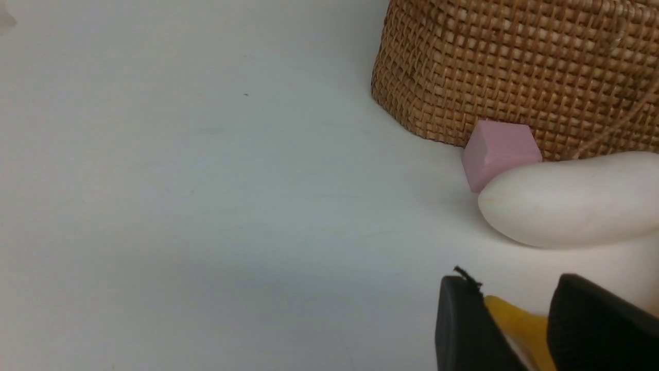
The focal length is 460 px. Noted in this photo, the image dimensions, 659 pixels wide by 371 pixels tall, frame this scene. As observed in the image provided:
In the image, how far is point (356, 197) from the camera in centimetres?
28.8

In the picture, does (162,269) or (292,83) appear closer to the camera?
(162,269)

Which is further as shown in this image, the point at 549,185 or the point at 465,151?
the point at 465,151

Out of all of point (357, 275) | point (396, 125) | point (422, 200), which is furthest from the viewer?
point (396, 125)

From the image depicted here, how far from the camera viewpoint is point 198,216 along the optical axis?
25.8cm

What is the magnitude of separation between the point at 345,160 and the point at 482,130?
91 millimetres

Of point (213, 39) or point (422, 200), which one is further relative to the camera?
point (213, 39)

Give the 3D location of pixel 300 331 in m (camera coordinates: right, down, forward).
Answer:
(-0.014, 0.065, 0.216)

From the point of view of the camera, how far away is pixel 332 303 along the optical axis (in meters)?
0.23

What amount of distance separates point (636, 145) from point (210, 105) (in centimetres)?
29.7

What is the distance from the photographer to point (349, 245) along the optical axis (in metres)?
0.26

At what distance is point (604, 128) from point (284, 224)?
8.65 inches

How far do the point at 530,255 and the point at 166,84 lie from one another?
0.911ft

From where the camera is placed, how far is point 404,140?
342mm

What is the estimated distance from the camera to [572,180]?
0.25 meters

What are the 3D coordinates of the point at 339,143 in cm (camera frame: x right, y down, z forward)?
(0.5, -3.4, 32.7)

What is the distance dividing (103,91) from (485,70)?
0.26 metres

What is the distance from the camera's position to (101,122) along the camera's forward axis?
306mm

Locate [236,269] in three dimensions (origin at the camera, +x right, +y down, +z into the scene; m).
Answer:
(-0.048, 0.040, 0.236)

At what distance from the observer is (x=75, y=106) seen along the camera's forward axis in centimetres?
31.4

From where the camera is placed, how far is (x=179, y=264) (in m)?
0.23

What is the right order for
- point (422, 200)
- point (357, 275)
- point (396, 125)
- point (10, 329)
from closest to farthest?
point (10, 329) < point (357, 275) < point (422, 200) < point (396, 125)

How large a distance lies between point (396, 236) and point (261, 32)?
0.26m
